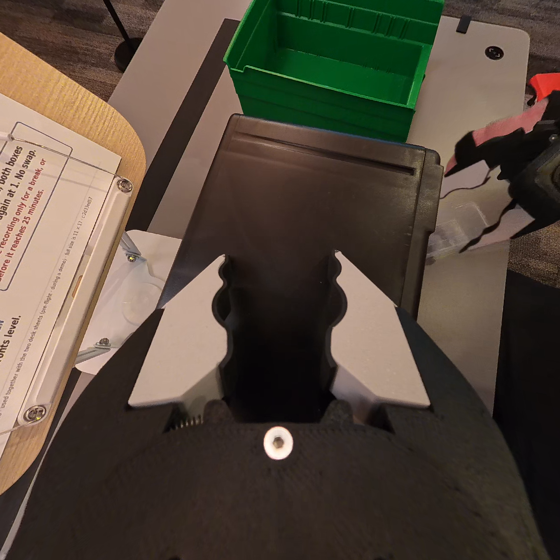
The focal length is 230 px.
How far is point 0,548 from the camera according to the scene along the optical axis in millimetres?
300

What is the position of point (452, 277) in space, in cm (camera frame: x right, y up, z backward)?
(26.8, 0.4, -36.4)

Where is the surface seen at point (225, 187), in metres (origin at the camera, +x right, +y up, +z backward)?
(-0.038, 0.066, -0.166)

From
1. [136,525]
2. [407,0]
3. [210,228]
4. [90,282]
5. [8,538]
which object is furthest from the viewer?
[407,0]

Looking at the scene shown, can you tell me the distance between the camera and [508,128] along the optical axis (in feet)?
0.78

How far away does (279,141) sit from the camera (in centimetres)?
17.4

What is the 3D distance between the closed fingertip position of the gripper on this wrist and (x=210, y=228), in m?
0.05

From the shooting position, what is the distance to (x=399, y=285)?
14.7 centimetres

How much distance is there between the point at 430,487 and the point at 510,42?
2.580 feet

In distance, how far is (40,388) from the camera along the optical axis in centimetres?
17.2

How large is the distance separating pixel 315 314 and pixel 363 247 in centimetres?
5.4

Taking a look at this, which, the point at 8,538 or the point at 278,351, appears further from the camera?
the point at 8,538

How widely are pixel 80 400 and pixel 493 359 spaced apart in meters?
0.46

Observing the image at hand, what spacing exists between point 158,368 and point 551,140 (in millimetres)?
337

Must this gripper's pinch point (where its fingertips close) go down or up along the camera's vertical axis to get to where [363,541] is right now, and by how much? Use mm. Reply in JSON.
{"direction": "down", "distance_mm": 57}

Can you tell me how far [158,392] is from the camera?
2.46 inches

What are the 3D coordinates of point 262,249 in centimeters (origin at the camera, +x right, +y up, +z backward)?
(-1.2, 2.0, -15.4)

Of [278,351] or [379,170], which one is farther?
[379,170]

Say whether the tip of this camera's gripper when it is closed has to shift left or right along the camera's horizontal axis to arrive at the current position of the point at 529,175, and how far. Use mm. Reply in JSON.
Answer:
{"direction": "right", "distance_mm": 181}

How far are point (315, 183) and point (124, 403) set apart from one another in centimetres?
15.8

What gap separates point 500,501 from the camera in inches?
1.75

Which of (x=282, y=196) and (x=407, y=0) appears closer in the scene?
(x=282, y=196)

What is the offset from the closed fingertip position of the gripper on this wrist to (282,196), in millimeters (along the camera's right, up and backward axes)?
(2, 42, -11)

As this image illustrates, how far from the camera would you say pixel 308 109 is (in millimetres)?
372

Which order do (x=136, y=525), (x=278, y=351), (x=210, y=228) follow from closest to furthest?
(x=136, y=525) → (x=278, y=351) → (x=210, y=228)

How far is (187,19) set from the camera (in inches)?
19.72

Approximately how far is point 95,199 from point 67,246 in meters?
0.05
